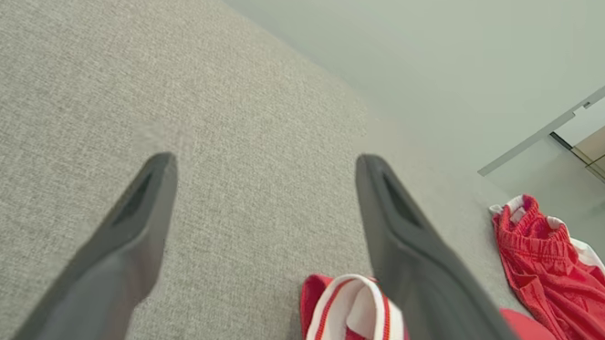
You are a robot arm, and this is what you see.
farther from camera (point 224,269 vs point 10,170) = point 224,269
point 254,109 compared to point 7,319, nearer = point 7,319
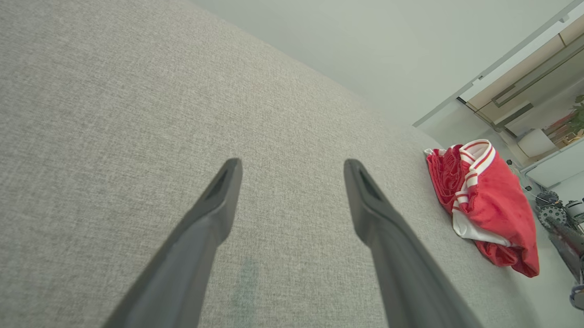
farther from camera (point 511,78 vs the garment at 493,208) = point 511,78
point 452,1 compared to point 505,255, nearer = point 505,255
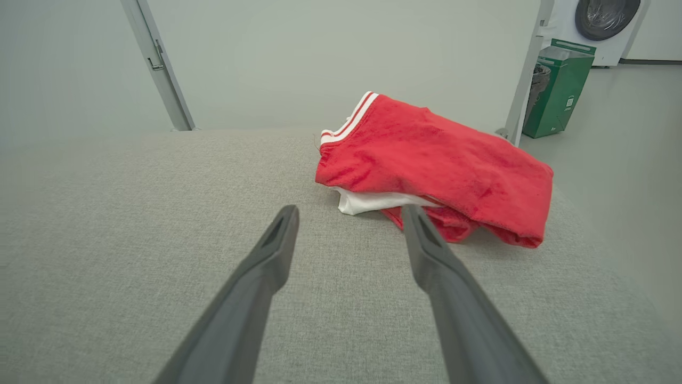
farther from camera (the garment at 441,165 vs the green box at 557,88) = the green box
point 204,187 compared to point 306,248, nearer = point 306,248
